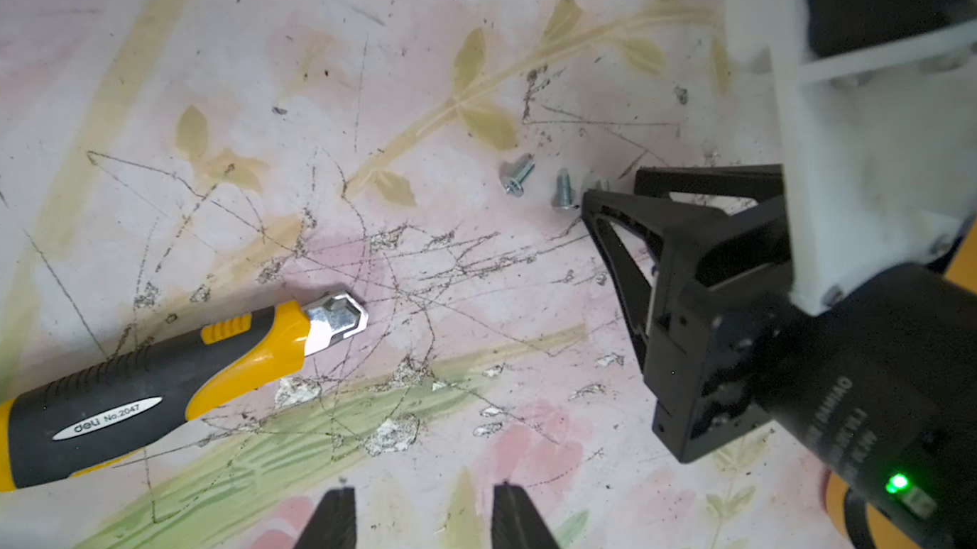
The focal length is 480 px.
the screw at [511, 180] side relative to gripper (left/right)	right
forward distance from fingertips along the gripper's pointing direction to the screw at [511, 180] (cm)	14.3
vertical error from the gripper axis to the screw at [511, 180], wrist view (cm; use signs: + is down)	-1.6
